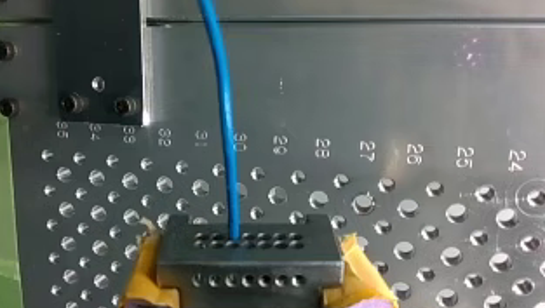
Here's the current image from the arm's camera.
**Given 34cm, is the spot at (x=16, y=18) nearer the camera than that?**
Yes

